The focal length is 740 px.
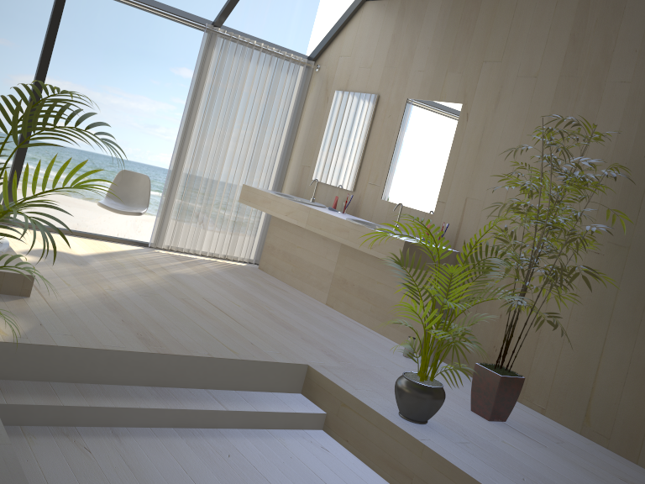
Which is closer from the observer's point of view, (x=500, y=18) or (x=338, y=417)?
(x=338, y=417)

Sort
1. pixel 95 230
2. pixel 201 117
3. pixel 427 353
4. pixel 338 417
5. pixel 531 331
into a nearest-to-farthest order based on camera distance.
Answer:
pixel 427 353, pixel 338 417, pixel 531 331, pixel 201 117, pixel 95 230

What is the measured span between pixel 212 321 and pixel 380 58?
9.77 ft

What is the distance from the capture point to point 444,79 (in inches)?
226

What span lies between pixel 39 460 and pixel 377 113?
13.9 feet

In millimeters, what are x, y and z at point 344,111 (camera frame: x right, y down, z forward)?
(204, -1196, 6736)

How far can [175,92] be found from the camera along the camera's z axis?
54.4 ft

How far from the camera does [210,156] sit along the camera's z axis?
6.86 m

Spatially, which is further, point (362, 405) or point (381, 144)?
point (381, 144)

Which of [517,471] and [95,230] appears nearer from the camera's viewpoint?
[517,471]

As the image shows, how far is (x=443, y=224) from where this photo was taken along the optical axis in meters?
5.37

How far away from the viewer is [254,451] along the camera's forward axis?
361cm

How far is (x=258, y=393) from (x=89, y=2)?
13.7 meters

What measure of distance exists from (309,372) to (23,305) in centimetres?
160

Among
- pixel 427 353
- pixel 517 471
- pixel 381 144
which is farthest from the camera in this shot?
pixel 381 144

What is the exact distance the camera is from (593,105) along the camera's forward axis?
4618 millimetres

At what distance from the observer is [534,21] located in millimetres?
5095

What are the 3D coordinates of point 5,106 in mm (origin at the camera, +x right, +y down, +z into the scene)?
(-6612, -2823, 15301)

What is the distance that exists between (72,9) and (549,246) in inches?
552

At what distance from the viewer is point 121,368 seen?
146 inches

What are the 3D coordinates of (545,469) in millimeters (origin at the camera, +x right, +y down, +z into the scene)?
(1053, 1066, 3627)

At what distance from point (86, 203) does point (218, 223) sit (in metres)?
10.3

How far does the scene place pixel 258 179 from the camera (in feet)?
23.5
